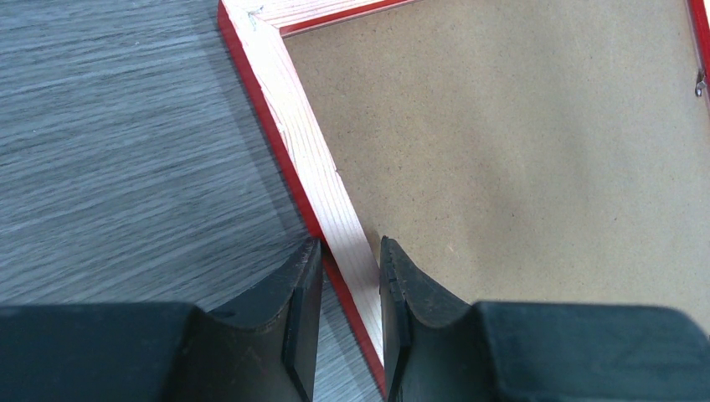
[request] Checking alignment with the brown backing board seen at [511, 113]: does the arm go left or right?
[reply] Right
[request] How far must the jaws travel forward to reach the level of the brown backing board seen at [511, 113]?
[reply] 74 mm
